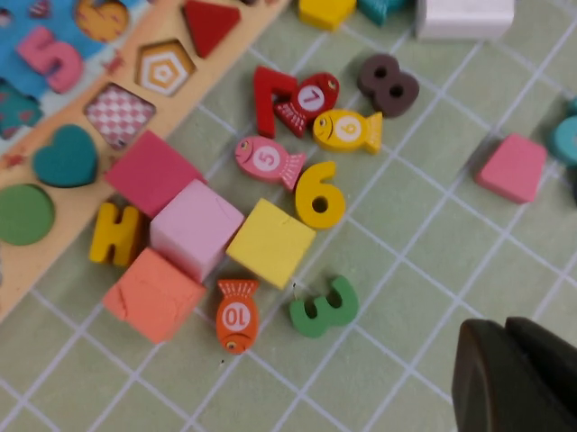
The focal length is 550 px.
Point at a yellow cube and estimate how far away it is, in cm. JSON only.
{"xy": [271, 244], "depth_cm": 28.6}
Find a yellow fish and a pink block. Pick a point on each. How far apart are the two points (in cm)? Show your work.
Yellow fish: pixel (347, 130), depth ≈ 31.9 cm
Pink block: pixel (513, 166), depth ≈ 32.0 cm
Offset in the image plane ≈ 9.8 cm
Depth offset = 32.0 - 31.9 = 0.1 cm
Distance = sqrt(offset in the image plane^2 + depth offset^2) = sqrt(9.8^2 + 0.1^2) = 9.8 cm
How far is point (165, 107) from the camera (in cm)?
33.0
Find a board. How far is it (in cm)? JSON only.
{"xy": [91, 43], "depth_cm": 33.4}
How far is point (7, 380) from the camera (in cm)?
29.8
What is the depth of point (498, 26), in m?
0.335
